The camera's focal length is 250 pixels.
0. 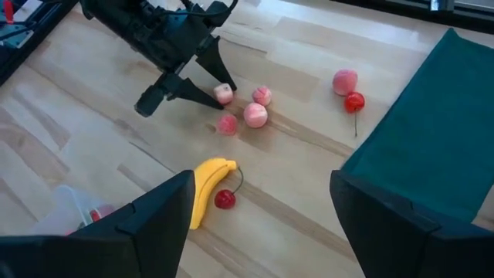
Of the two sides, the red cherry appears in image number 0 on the right.
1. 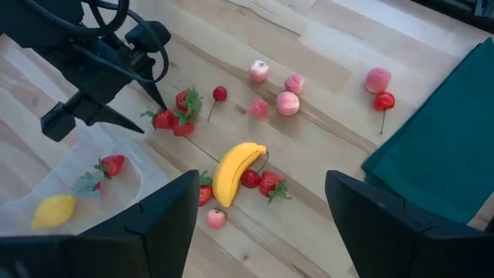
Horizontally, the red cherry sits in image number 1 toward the right.
